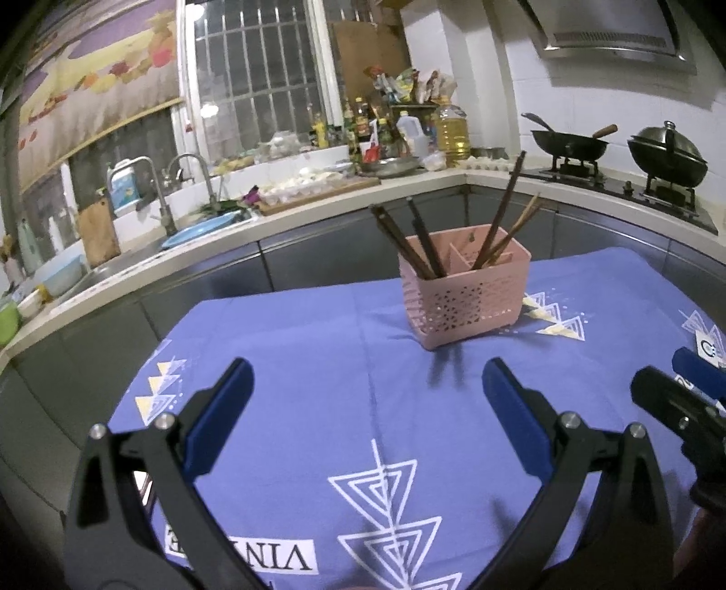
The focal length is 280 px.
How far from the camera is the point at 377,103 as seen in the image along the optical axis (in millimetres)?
1146

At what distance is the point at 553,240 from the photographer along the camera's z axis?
28.03 inches

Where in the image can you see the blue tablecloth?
(318, 363)

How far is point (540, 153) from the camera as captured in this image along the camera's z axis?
1061mm

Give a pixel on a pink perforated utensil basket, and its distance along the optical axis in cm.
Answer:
[468, 294], 31.7 cm

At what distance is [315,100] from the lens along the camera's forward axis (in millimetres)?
1242

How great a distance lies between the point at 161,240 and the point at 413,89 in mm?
1292

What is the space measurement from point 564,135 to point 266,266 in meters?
0.996

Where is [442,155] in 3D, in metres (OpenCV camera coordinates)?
(0.315, -0.555, 1.063)

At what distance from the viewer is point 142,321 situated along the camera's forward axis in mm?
584

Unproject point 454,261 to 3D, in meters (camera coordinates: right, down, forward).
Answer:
(0.121, -0.036, 0.380)

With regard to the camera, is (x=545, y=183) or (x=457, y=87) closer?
(x=545, y=183)

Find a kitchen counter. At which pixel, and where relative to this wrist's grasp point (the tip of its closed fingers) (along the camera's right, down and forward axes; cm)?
(321,206), offset (-12.7, -25.3, 60.3)

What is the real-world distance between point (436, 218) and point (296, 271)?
520 mm

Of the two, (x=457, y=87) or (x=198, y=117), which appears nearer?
(x=198, y=117)

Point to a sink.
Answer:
(195, 231)

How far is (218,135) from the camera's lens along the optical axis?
1073 millimetres

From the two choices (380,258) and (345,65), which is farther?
(345,65)

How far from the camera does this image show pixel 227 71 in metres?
0.974

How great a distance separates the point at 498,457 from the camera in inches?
8.14

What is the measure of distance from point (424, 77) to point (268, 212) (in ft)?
3.534
